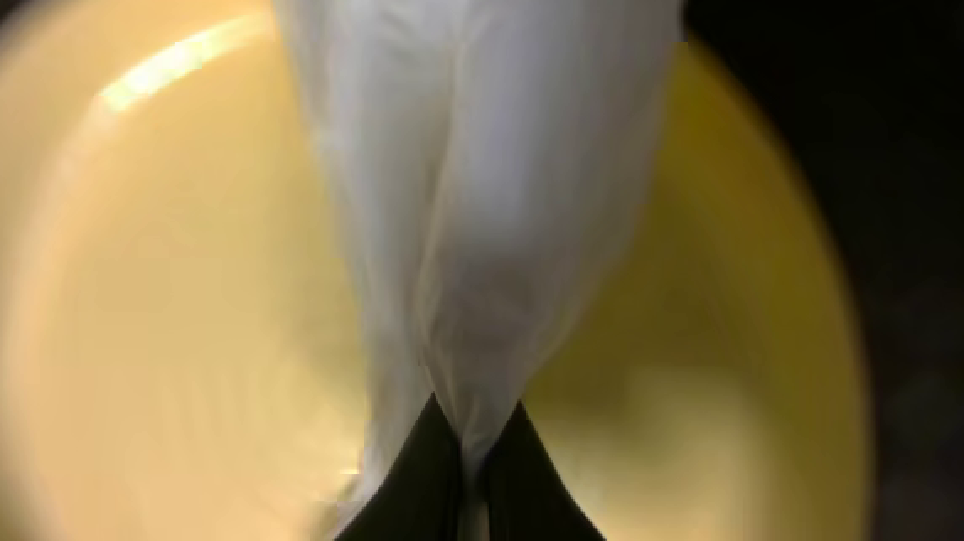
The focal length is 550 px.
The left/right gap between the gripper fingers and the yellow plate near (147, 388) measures 71 mm to the left.
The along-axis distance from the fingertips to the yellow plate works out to 24 mm.
